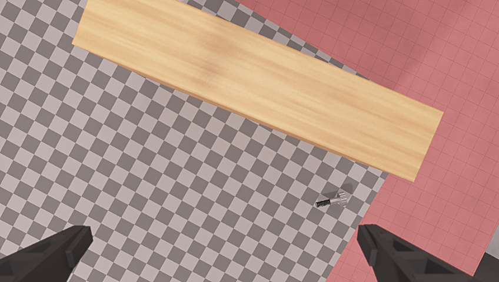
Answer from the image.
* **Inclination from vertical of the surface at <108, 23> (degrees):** 90 degrees
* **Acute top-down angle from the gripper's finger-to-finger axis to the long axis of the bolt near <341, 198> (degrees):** 13 degrees
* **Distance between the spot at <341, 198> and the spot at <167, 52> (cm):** 22.6 centimetres
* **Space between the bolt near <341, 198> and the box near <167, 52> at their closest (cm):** 3.7 centimetres
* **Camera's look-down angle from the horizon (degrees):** 86 degrees
